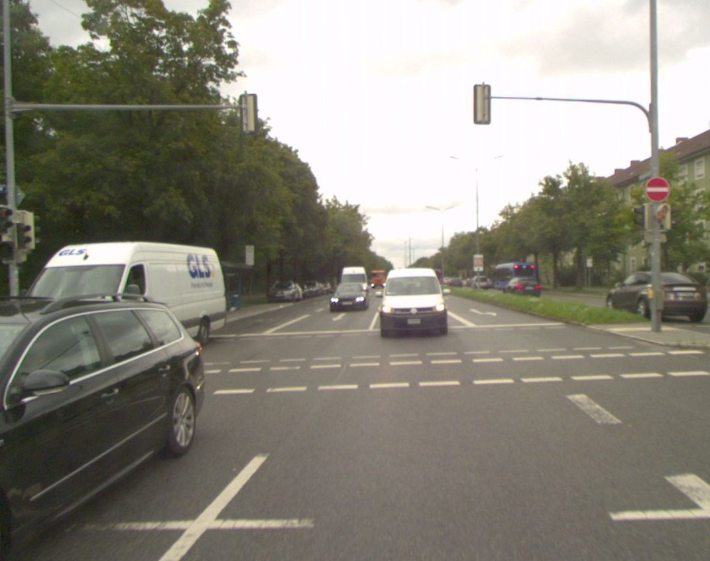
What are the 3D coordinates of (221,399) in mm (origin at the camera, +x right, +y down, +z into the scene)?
(-1848, 1710, 8854)

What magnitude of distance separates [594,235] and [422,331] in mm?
33754

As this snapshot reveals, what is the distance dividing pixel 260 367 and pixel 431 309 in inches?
218

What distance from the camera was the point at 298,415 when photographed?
752cm

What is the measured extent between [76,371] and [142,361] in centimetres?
84

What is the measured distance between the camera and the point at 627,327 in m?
15.9

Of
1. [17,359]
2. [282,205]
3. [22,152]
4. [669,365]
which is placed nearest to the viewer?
[17,359]

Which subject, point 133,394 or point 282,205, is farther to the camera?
point 282,205

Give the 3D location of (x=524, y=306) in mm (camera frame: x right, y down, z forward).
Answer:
(7224, 1097, 24634)

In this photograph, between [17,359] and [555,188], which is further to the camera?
[555,188]

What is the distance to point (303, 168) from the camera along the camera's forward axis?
172ft

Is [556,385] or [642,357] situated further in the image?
[642,357]

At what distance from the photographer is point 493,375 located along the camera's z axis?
31.5ft

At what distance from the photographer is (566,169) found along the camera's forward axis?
54.7 meters

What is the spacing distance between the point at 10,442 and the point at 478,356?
9.60 metres

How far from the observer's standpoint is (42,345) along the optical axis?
406 cm

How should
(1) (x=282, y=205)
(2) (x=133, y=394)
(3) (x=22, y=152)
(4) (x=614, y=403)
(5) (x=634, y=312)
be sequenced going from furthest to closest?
(1) (x=282, y=205), (3) (x=22, y=152), (5) (x=634, y=312), (4) (x=614, y=403), (2) (x=133, y=394)

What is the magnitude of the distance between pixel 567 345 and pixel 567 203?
1674 inches

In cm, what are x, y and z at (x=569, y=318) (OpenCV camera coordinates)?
(679, 120, 1823)

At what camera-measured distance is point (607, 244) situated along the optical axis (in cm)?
4570

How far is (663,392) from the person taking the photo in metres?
7.74

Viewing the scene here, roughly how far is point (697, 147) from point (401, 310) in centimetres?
5491

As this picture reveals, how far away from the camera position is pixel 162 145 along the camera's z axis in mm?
24019
